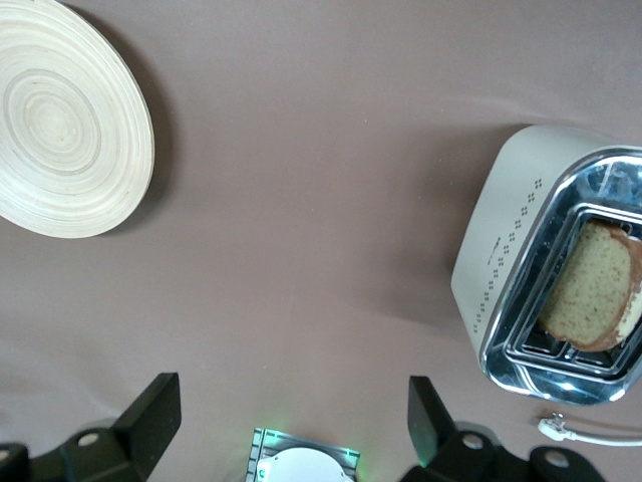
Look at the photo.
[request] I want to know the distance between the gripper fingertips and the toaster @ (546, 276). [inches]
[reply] Looks like 10.6 inches.
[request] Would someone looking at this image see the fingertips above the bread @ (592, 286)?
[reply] No.
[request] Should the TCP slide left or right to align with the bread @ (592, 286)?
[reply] That's right.
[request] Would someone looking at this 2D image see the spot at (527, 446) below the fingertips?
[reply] Yes.
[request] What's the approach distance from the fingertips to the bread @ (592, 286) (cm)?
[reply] I'd say 15.4 centimetres.
